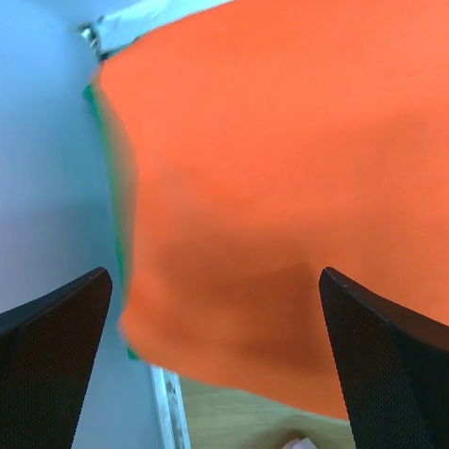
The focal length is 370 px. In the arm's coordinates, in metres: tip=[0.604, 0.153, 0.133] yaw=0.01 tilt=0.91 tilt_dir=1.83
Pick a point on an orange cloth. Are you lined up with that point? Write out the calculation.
Orange cloth: pixel (308, 135)
Going straight down, the gripper lands at: (243, 263)
Gap right in the picture ≈ 0.034 m
Gap up in the picture ≈ 0.065 m
Picture right, in the arm's axes = (cos(yaw), sin(yaw)) = (cos(0.01), sin(0.01)) = (1.000, 0.010)
Picture up, in the arm's axes = (-sin(yaw), cos(yaw)) = (-0.010, 1.000)
Move = gap right · picture right + gap up · picture up = 0.034 · (1.000, 0.010) + 0.065 · (-0.010, 1.000) = (0.033, 0.065) m
Target = tip + move = (0.604, 0.153) + (0.033, 0.065) = (0.637, 0.218) m
Length of the move = √(0.033² + 0.065²) = 0.073 m
Lined up (within 0.02 m)? 0.073 ≥ 0.02, so no
